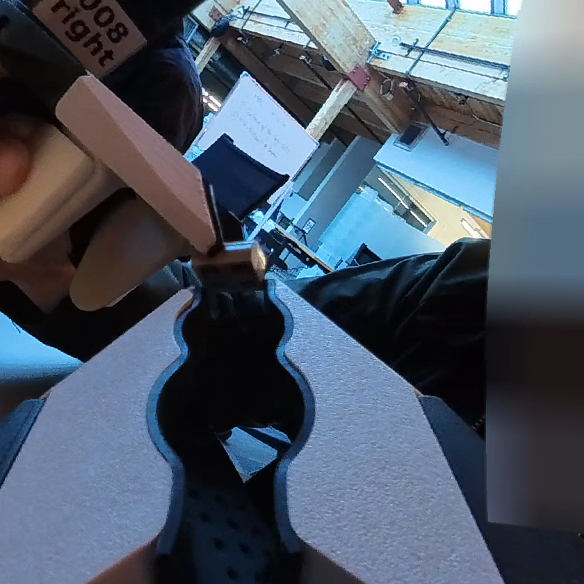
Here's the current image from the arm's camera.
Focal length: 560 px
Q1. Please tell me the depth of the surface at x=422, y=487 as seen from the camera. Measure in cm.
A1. The surface at x=422, y=487 is at a depth of 7.8 cm.

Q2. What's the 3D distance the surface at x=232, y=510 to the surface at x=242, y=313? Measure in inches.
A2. The surface at x=232, y=510 and the surface at x=242, y=313 are 5.3 in apart.

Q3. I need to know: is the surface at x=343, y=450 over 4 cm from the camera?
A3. yes

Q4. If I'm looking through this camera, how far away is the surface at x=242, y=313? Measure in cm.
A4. Looking through the camera, the surface at x=242, y=313 is about 38.4 cm away.

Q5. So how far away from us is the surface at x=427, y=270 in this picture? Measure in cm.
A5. Looking through the camera, the surface at x=427, y=270 is about 48.3 cm away.

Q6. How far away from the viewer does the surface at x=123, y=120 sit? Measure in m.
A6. Measured from the camera, the surface at x=123, y=120 is 0.152 m away.

